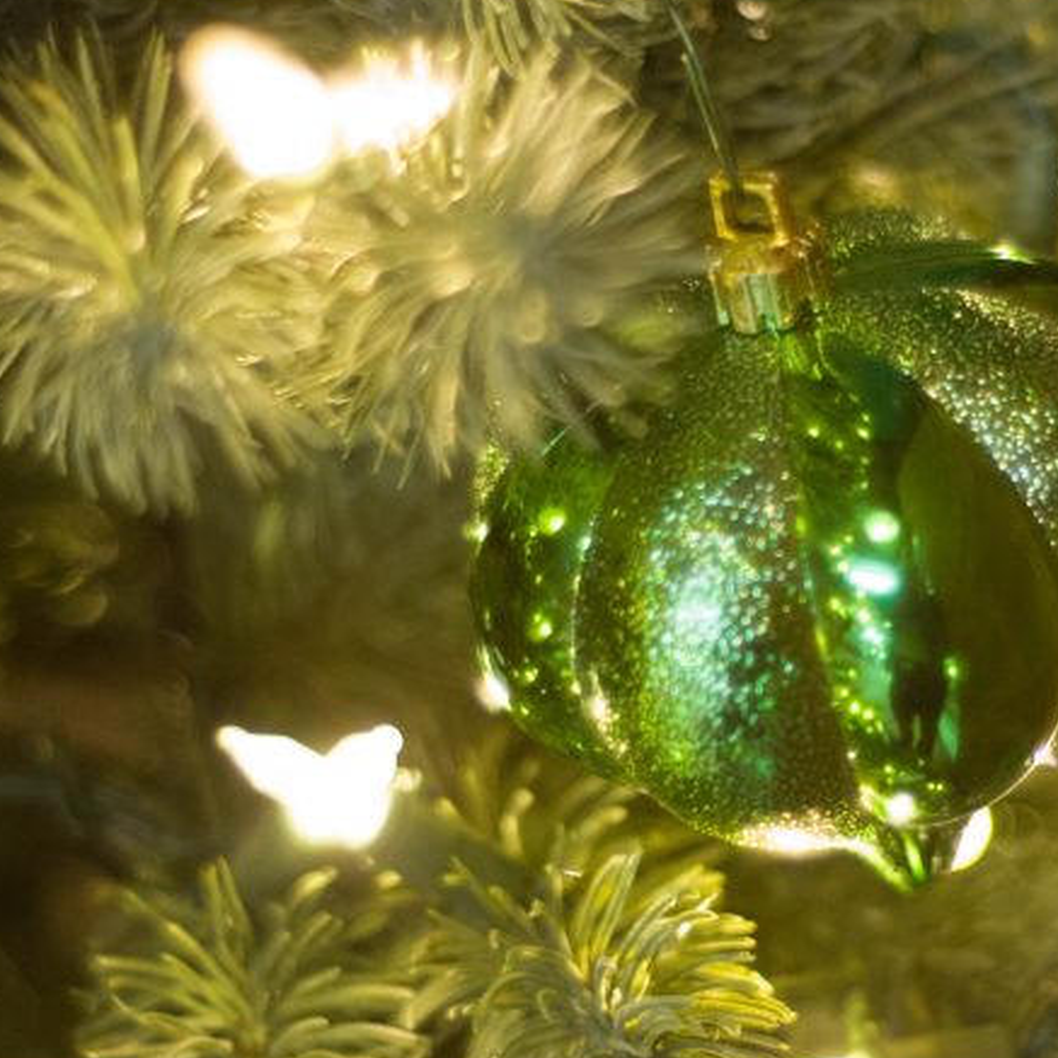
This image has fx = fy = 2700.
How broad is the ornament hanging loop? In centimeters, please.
1.2
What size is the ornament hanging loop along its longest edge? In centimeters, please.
1.7
